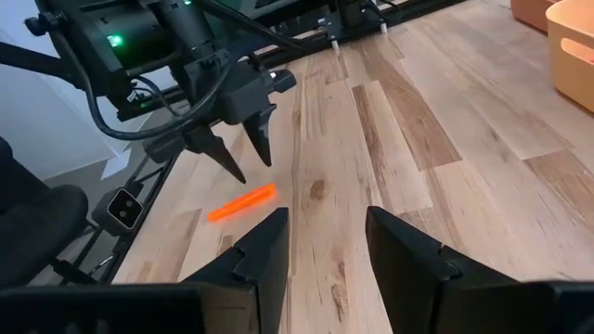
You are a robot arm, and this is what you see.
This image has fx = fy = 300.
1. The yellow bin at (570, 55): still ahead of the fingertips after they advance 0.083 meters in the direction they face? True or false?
True
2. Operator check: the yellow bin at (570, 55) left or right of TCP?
Right
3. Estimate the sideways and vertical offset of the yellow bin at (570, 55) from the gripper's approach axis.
Right: 0.240 meters, up: 0.055 meters
